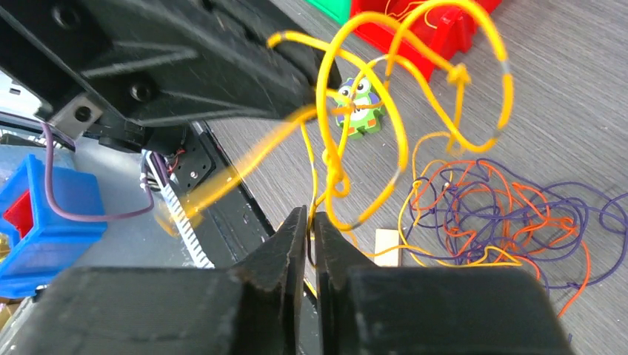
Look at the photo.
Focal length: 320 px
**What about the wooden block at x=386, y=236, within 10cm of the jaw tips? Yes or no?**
No.

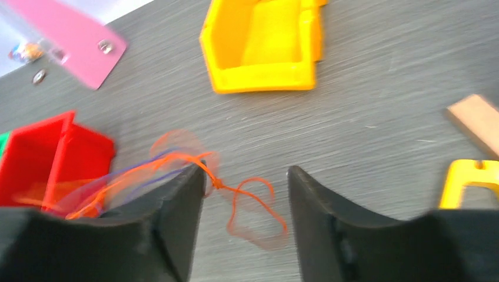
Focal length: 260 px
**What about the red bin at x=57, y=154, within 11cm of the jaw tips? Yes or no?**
No.

